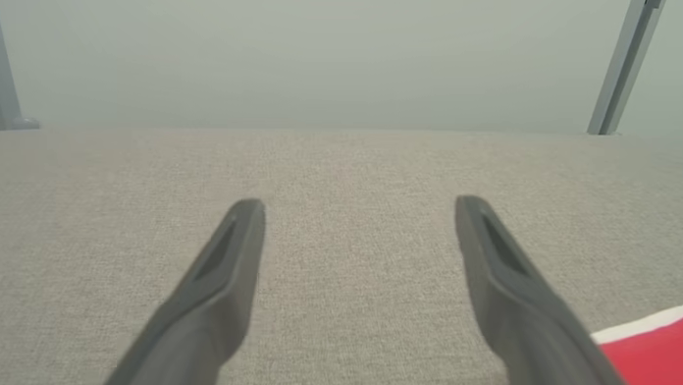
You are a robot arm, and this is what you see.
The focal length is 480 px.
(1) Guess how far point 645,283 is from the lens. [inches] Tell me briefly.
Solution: The distance from the camera to point 645,283 is 11.4 inches.
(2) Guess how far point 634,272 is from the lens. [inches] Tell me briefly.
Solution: The distance from the camera to point 634,272 is 11.8 inches.
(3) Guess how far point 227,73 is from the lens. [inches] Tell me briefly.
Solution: The distance from the camera to point 227,73 is 29.5 inches.
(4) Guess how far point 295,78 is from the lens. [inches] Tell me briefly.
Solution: The distance from the camera to point 295,78 is 30.1 inches.
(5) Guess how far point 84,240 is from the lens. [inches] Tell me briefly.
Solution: The distance from the camera to point 84,240 is 12.0 inches.
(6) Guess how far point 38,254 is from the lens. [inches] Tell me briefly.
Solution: The distance from the camera to point 38,254 is 11.4 inches.
